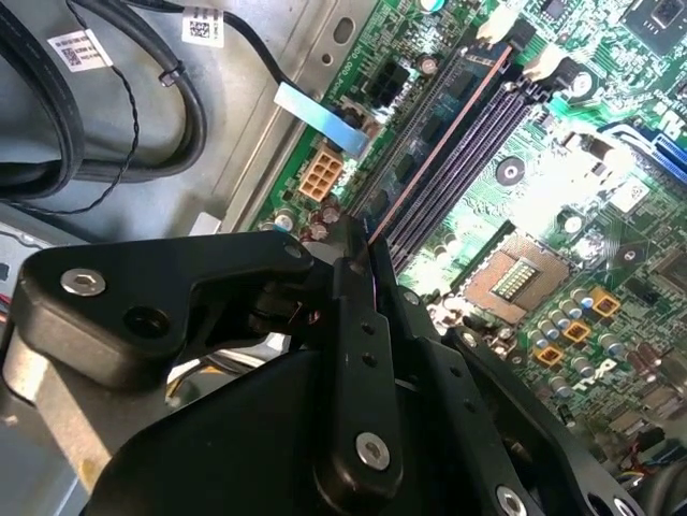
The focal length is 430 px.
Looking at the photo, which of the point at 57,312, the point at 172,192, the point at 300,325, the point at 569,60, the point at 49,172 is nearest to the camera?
the point at 57,312

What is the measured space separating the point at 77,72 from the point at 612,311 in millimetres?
257

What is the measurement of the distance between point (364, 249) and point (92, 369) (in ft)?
0.293

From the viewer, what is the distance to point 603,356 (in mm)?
226

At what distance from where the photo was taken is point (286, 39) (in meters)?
0.163

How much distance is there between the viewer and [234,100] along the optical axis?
0.174 m

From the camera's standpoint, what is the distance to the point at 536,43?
150 mm

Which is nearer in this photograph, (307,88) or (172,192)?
(307,88)

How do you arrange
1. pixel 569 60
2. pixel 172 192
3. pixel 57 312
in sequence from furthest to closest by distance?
pixel 172 192 → pixel 569 60 → pixel 57 312

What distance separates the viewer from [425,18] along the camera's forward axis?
14.7 cm

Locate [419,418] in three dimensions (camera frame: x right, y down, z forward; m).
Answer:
(0.015, 0.031, 0.082)

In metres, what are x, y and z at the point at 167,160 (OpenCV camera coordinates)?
(-0.074, -0.041, 0.180)

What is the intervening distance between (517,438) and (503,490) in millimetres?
32

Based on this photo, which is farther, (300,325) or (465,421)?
(300,325)

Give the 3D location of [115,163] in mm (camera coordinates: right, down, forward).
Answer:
(-93, -38, 173)

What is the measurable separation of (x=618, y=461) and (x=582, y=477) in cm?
19.5

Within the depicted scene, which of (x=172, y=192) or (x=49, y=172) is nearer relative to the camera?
(x=49, y=172)

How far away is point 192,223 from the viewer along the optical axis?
0.200 meters

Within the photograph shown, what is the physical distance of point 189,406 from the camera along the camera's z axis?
6.6 cm

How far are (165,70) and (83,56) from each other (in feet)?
0.113

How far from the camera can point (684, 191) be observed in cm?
18.0

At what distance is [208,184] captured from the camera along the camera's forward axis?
191mm

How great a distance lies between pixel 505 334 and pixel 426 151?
0.107 metres
